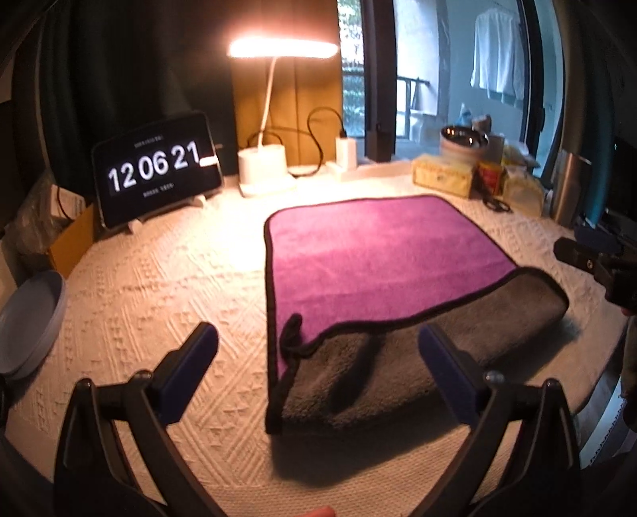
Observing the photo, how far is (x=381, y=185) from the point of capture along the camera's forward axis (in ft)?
1.436

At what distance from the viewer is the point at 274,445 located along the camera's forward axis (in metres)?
0.116

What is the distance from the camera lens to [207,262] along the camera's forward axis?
0.265m

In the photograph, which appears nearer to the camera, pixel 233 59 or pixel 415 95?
pixel 233 59

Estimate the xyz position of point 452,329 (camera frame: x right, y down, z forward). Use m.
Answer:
(0.108, 0.057, 0.169)

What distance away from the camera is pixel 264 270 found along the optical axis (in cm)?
25.2

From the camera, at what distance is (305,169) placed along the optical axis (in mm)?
503

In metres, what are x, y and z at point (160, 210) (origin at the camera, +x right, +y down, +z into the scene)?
(-0.285, -0.087, 0.368)

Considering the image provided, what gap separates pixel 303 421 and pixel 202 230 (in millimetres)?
300

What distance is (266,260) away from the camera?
0.866 feet

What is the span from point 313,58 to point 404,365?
1.657 feet

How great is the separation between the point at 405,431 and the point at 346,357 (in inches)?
2.61

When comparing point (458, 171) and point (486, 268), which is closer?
point (486, 268)

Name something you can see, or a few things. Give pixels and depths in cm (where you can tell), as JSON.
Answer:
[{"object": "grey dish", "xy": [27, 314]}, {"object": "lit desk lamp", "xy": [270, 167], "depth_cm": 42.6}, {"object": "clock tablet", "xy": [154, 174], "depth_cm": 35.1}, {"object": "grey band", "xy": [397, 370]}]

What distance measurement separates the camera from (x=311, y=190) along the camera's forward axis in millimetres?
427

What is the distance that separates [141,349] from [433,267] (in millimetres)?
300

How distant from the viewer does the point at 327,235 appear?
296mm

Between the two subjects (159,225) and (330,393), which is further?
(159,225)
